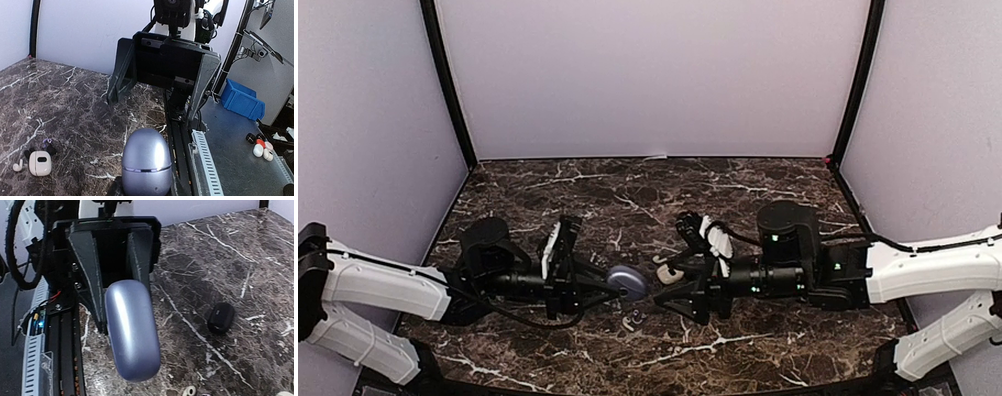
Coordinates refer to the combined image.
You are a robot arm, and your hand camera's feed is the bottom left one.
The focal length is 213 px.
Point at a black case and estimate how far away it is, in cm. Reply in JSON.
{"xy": [220, 317], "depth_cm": 34.3}
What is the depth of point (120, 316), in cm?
11.5
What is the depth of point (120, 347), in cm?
11.4
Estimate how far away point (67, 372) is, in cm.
33.2
